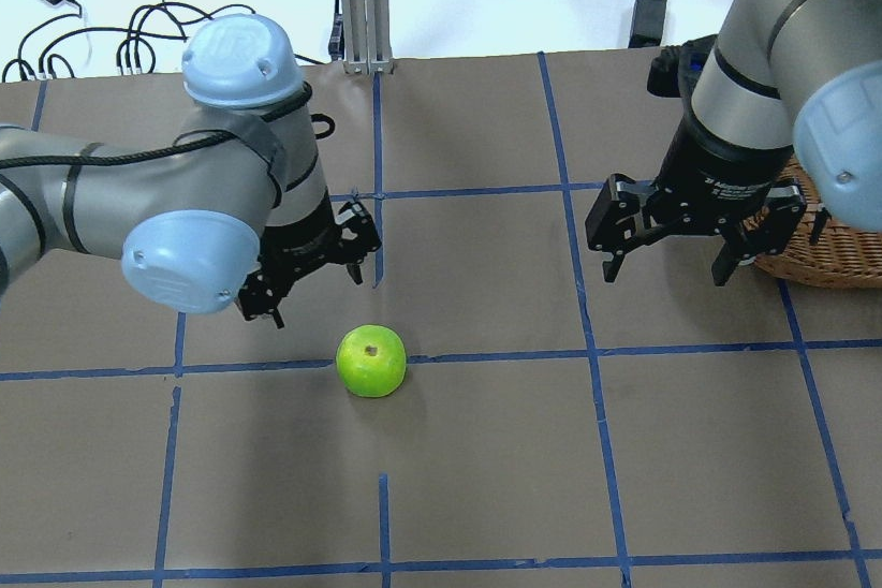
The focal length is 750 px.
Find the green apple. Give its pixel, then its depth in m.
(371, 361), 0.812 m
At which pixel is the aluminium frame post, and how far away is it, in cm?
(367, 45), 102.6 cm
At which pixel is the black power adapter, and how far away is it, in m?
(648, 19), 1.155 m
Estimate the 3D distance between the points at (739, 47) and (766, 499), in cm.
53.1
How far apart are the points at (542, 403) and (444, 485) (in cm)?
14.8
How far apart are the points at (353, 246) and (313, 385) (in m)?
0.203
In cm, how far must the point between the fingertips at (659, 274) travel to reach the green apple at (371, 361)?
30.7
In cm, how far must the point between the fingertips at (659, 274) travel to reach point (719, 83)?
21.1
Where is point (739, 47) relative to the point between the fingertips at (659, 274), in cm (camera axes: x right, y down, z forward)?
-3.7, -10.2, -21.0
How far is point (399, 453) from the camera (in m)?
0.834
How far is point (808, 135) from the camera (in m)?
0.351
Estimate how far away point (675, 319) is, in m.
0.882
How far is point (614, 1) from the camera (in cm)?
121.4
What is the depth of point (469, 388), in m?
0.864
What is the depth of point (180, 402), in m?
0.873
